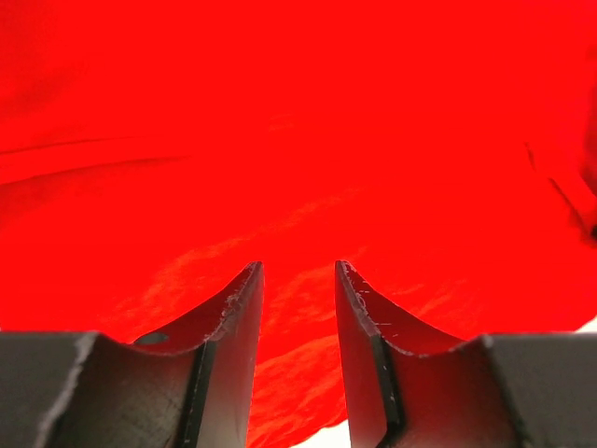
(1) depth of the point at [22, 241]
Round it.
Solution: The distance between the lens and the point at [22, 241] is 16 centimeters.
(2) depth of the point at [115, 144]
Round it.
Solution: The distance between the lens and the point at [115, 144] is 17 centimeters.
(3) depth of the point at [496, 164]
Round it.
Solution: The distance between the lens and the point at [496, 164] is 28 centimeters.
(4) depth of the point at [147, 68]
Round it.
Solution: The distance between the lens and the point at [147, 68] is 16 centimeters.
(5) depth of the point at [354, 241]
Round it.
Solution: The distance between the lens and the point at [354, 241] is 25 centimeters.
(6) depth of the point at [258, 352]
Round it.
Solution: The distance between the lens and the point at [258, 352] is 25 centimeters.
